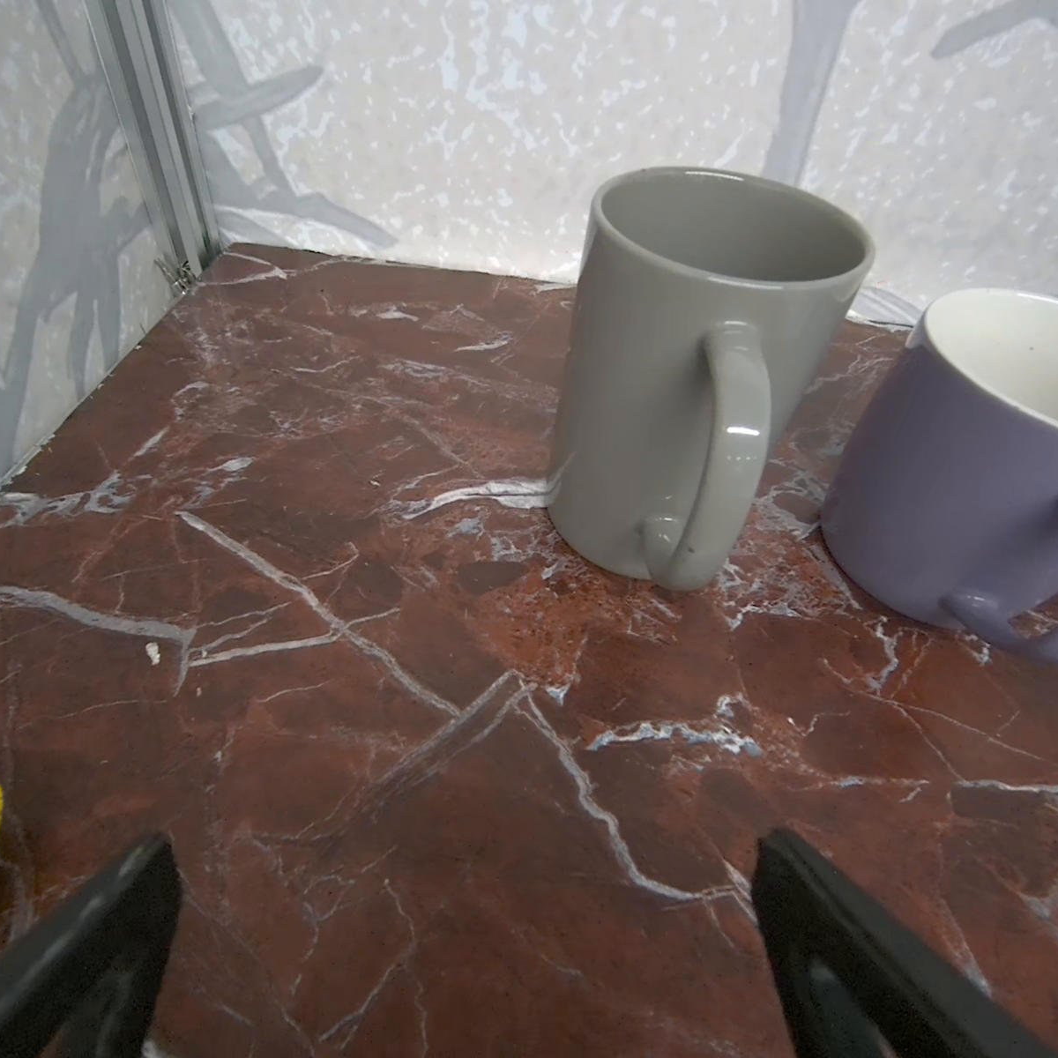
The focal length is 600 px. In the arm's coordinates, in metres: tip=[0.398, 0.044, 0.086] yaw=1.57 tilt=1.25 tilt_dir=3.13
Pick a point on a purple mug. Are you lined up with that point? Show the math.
Purple mug: pixel (1044, 420)
Going straight down, the gripper lands at: (453, 978)
Offset right in the image ≈ 0.160 m
Offset up in the image ≈ 0.102 m
Image right, in the arm's axes = (cos(yaw), sin(yaw)) = (cos(1.57), sin(1.57)) = (0.001, 1.000)
Image up, in the arm's axes = (-sin(yaw), cos(yaw)) = (-1.000, 0.001)
Move = offset right * image right + offset up * image up = 0.160 * (0.001, 1.000) + 0.102 * (-1.000, 0.001) = (-0.102, 0.160) m
Target = tip + move = (0.398, 0.044) + (-0.102, 0.160) = (0.296, 0.204) m
Length of the move = sqrt((-0.102)^2 + 0.160^2) = 0.190 m
Lined up (within 0.02 m)? 0.190 >= 0.02, so no
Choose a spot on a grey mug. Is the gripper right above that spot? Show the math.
Grey mug: pixel (756, 258)
Going straight down, the gripper lands at: (453, 978)
Offset right in the image ≈ 0.100 m
Offset up in the image ≈ 0.172 m
Image right, in the arm's axes = (cos(yaw), sin(yaw)) = (cos(1.57), sin(1.57)) = (0.001, 1.000)
Image up, in the arm's axes = (-sin(yaw), cos(yaw)) = (-1.000, 0.001)
Move = offset right * image right + offset up * image up = 0.100 * (0.001, 1.000) + 0.172 * (-1.000, 0.001) = (-0.172, 0.100) m
Target = tip + move = (0.398, 0.044) + (-0.172, 0.100) = (0.226, 0.144) m
Length of the move = sqrt((-0.172)^2 + 0.100^2) = 0.199 m
Lined up (within 0.02 m)? 0.199 >= 0.02, so no
